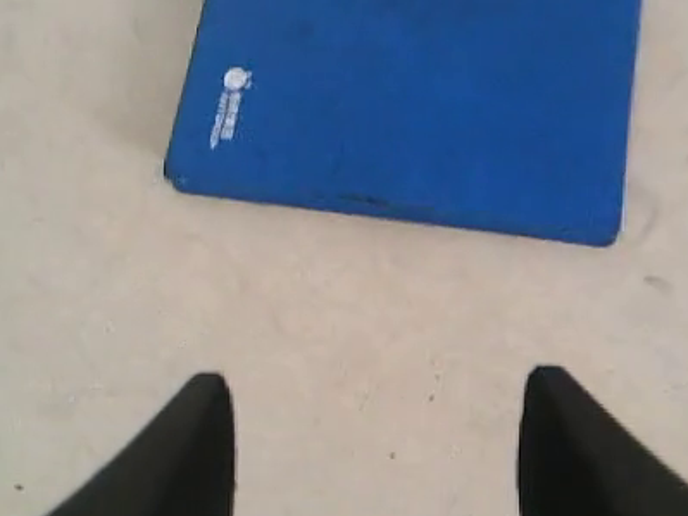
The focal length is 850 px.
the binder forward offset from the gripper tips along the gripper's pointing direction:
25.8cm
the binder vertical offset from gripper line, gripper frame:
up by 0.6cm
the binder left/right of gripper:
right
